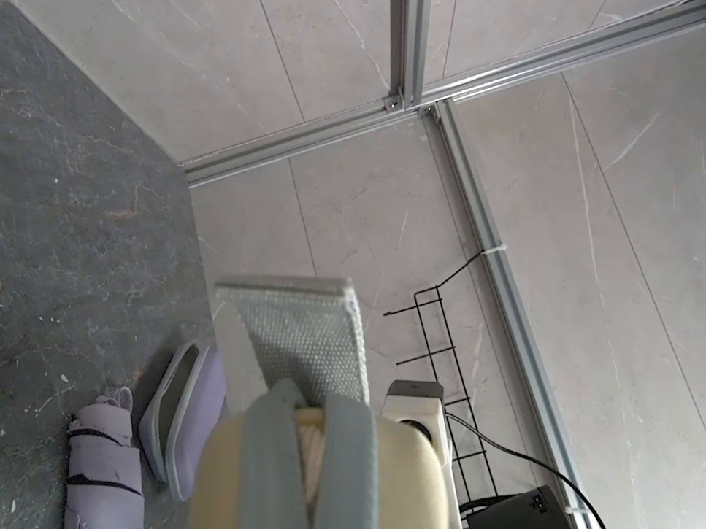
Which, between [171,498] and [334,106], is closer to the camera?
[171,498]

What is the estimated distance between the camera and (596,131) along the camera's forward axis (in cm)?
86.3

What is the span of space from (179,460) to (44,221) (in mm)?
248

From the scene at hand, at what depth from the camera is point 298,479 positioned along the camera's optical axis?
0.256 ft

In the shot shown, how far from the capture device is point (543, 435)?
76.0cm

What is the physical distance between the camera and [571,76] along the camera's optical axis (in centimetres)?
88.6

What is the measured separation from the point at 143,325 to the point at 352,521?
0.540 m

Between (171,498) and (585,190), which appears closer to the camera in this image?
(171,498)

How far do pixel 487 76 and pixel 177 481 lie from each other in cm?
76.5

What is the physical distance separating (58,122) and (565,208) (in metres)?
0.745

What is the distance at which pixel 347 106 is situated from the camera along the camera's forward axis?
2.825 ft

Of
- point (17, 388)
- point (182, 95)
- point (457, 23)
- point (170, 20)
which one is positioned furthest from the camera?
point (457, 23)

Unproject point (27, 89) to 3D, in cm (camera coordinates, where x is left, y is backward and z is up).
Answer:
(30.8, -43.9, 15.5)

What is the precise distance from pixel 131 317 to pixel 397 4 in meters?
0.501

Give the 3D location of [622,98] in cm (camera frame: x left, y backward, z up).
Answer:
(-45.6, -87.2, 26.7)

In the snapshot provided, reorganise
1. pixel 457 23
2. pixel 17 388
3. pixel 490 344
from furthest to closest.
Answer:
1. pixel 490 344
2. pixel 457 23
3. pixel 17 388

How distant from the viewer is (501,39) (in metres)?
0.810

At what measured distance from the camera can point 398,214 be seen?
86.3 cm

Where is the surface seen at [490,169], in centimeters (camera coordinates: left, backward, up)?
(-23.4, -86.4, 15.4)

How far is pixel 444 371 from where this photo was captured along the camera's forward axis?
804mm

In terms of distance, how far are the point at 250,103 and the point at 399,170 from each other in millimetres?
281

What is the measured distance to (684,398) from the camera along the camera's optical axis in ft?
2.521
